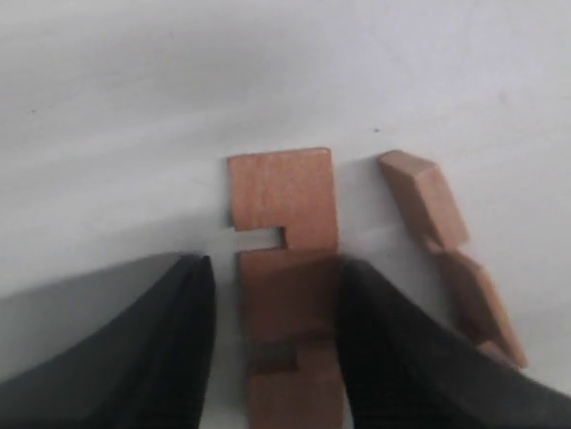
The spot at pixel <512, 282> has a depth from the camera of 0.13 m.
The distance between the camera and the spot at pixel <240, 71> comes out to 0.11 m.
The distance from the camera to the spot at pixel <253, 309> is 0.12 m.
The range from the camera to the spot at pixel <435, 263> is 0.12 m.
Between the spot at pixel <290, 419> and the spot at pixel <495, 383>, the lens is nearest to the spot at pixel <495, 383>.
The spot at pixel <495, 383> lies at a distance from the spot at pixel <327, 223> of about 0.05 m.
